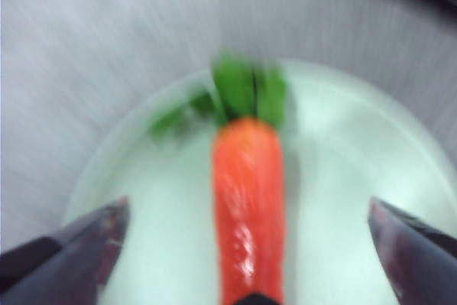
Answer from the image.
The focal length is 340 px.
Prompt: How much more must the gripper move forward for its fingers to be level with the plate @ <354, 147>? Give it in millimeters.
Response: 75 millimeters

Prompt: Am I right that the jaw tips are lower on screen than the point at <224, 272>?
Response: no

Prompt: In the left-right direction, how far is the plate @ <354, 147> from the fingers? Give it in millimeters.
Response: 62 millimeters to the right

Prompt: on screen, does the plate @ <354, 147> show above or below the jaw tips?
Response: above

